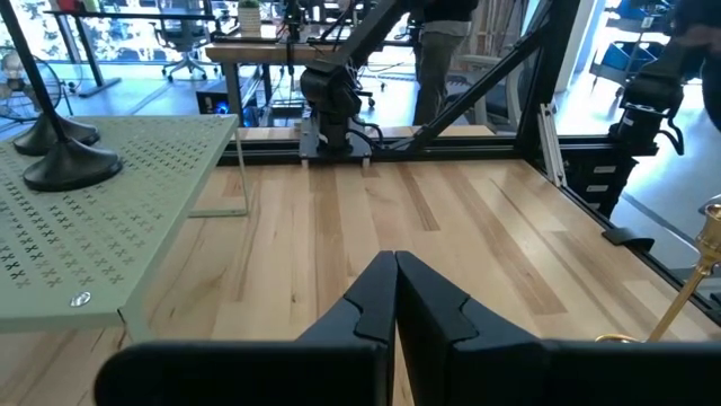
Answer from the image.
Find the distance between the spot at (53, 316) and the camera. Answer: 18.6 centimetres
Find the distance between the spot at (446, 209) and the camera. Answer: 55.5 centimetres
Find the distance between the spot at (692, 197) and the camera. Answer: 241.8 centimetres
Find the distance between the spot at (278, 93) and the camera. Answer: 317.4 centimetres
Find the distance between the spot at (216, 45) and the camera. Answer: 170.6 centimetres
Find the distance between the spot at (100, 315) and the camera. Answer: 18.8 centimetres
